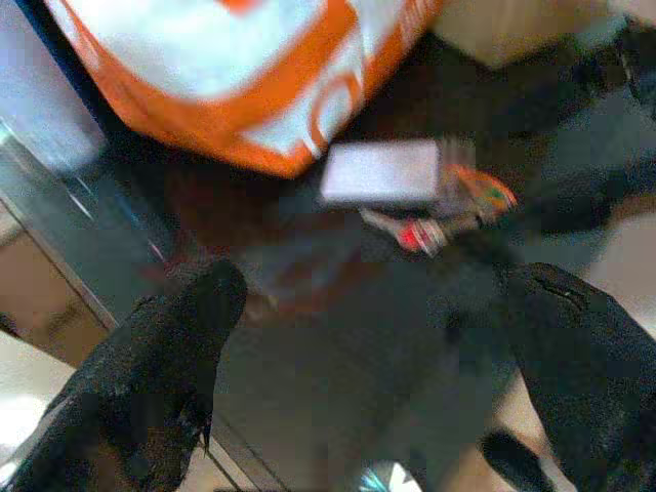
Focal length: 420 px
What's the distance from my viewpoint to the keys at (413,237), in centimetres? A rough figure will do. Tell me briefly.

In this image, the depth of the keys at (413,237) is roughly 28 cm.

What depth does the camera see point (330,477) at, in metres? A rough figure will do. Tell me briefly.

The range from the camera to point (330,477) is 0.22 m.

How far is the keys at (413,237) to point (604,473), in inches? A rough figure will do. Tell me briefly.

Between the keys at (413,237) and point (604,473), the distance is 9 in.

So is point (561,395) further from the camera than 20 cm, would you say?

nope

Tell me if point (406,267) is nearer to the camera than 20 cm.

nope

